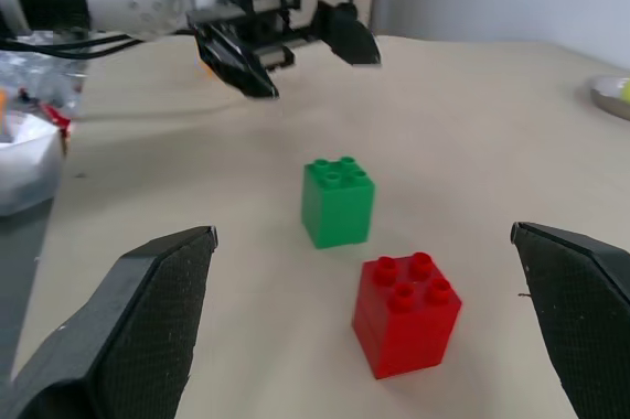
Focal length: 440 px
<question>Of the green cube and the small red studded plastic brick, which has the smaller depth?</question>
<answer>small red studded plastic brick</answer>
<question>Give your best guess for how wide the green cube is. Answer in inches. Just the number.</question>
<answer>1.7</answer>
